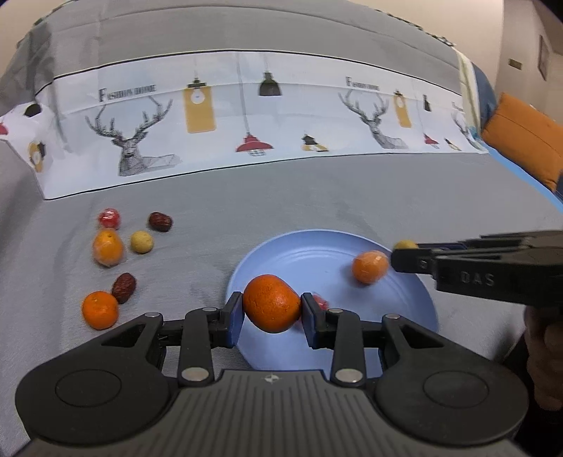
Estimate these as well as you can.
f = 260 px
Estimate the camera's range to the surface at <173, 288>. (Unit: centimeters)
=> 24.6
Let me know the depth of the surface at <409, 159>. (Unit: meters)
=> 0.596
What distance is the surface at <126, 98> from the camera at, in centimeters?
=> 42.9
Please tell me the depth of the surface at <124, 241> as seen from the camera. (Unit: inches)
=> 11.4
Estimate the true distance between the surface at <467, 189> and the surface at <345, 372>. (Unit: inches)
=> 25.6
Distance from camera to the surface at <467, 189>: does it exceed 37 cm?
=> yes
